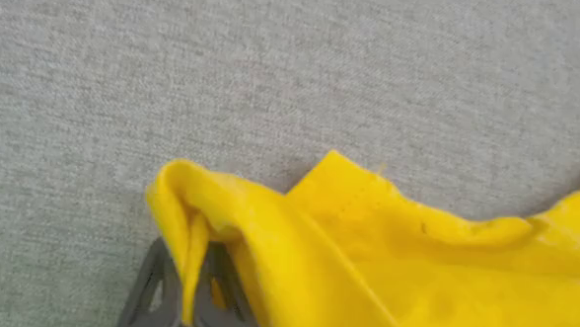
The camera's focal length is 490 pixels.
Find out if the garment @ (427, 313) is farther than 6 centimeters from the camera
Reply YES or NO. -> YES
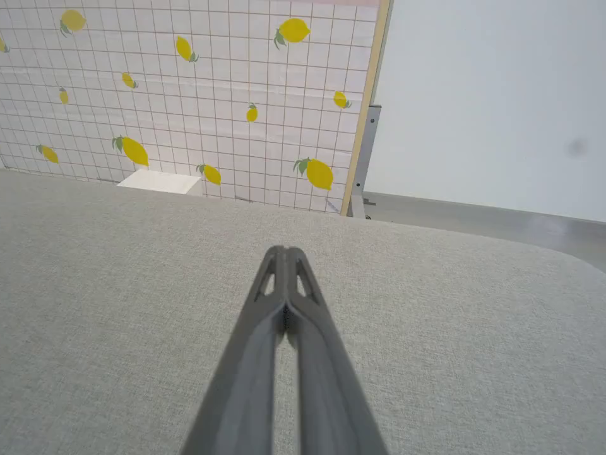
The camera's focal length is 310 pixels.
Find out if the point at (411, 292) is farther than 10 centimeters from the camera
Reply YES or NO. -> YES
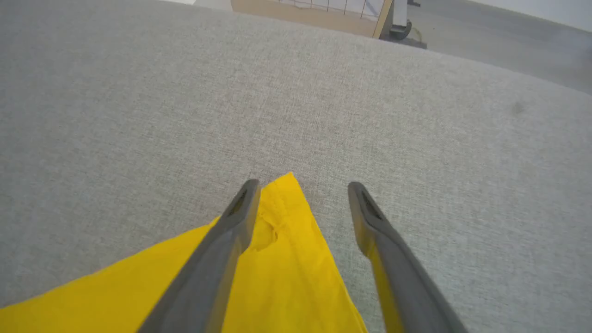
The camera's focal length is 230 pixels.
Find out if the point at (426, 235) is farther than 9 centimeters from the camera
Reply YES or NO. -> YES
